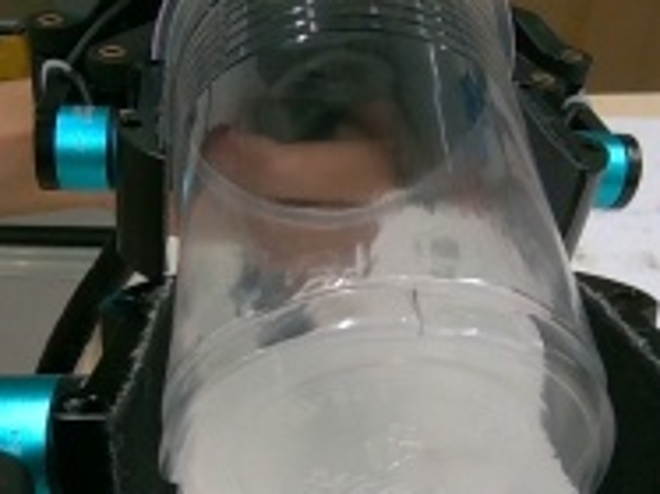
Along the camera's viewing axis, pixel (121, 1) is 7.3 inches out.
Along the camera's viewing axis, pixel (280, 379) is 3.0 inches out.
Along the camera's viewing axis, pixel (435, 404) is 3.2 inches out.
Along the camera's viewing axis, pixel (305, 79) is 3.9 inches out.
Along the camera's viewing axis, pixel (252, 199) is 3.5 inches out.
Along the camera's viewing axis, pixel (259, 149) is 3.7 inches out.
